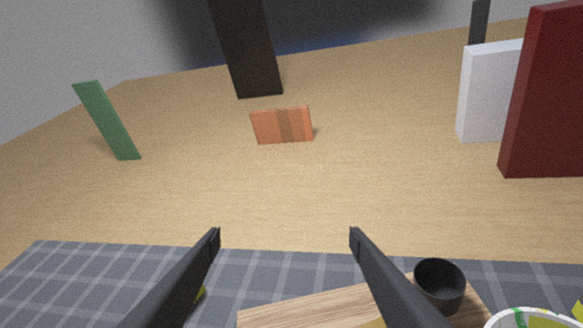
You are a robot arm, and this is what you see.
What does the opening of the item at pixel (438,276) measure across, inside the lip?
4.8 cm.
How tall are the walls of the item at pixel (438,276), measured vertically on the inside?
3.3 cm.
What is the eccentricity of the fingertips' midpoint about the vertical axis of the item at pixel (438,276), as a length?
15.6 cm.
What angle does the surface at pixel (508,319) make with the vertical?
13 degrees.
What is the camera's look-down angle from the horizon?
32 degrees.
